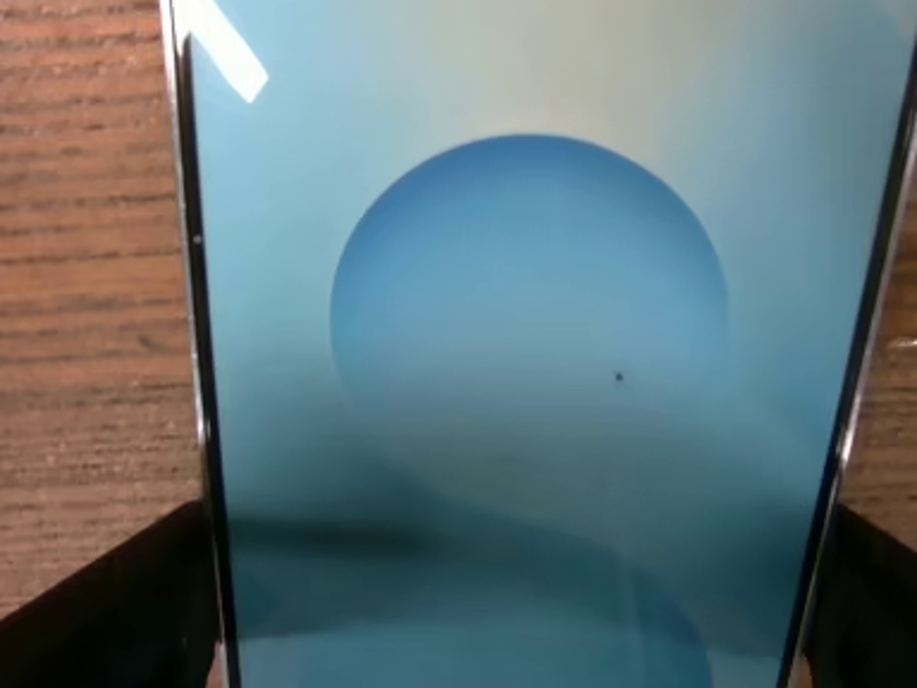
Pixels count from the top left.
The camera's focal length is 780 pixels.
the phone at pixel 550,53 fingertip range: 5.9 cm
